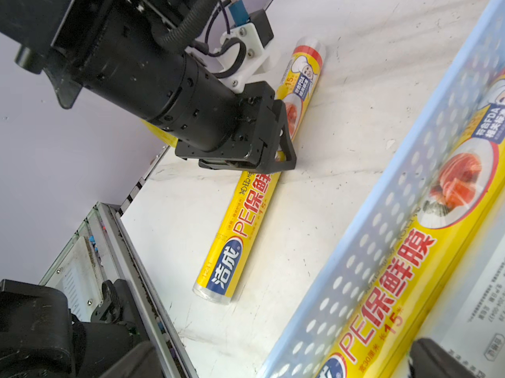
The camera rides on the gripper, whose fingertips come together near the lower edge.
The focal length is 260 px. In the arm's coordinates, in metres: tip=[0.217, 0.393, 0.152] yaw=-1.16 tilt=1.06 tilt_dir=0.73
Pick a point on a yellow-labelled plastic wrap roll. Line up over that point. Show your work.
Yellow-labelled plastic wrap roll: pixel (377, 336)
Where the gripper would land: (356, 360)
Offset right in the picture ≈ 0.014 m
Offset up in the picture ≈ 0.012 m
Picture right, in the arm's axes = (cos(yaw), sin(yaw)) = (cos(-1.16), sin(-1.16)) = (0.399, -0.917)
Picture up, in the arm's axes = (-sin(yaw), cos(yaw)) = (0.917, 0.399)
Move = offset right · picture right + offset up · picture up = 0.014 · (0.399, -0.917) + 0.012 · (0.917, 0.399) = (0.017, -0.008) m
New position = tip + move = (0.217, 0.393) + (0.017, -0.008) = (0.234, 0.385) m
Distance to move = √(0.017² + (-0.008)²) = 0.019 m
Lined up already (within 0.02 m)? 0.019 < 0.02, so yes
